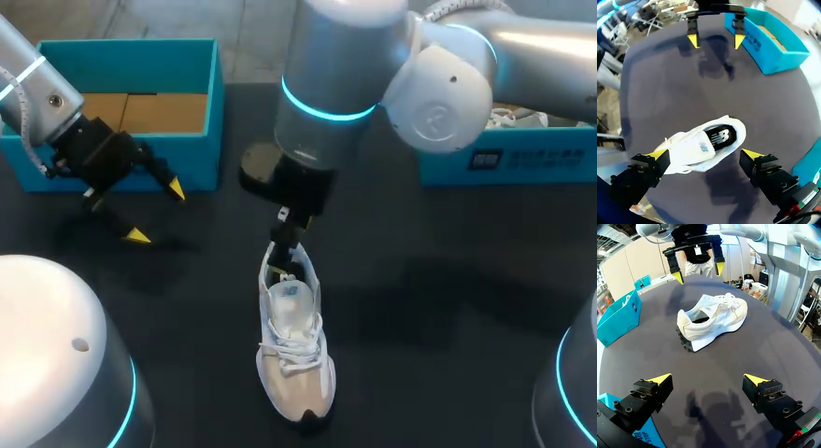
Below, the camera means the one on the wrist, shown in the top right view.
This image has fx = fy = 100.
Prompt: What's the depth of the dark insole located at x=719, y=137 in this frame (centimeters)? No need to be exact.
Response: about 25 cm

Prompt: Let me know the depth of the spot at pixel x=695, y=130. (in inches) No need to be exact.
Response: about 8 in

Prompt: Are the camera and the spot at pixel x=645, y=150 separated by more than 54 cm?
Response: no

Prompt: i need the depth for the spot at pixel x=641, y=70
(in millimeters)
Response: about 358 mm

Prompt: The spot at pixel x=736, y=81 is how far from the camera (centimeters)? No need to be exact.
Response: about 32 cm

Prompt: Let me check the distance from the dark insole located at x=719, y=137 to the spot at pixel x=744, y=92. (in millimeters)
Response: about 172 mm

